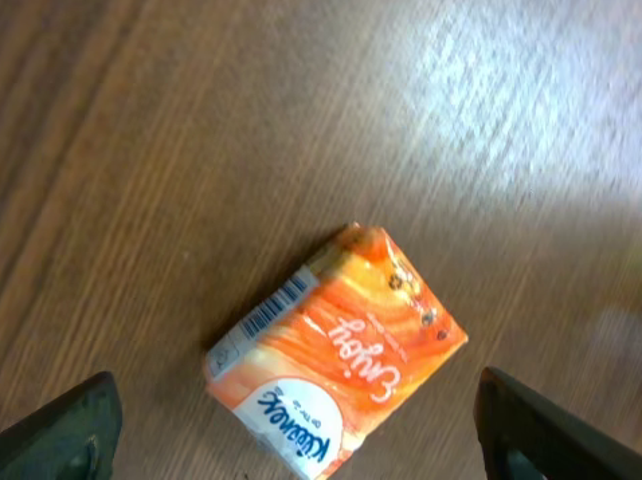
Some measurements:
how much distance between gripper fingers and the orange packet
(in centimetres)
3.9 cm.

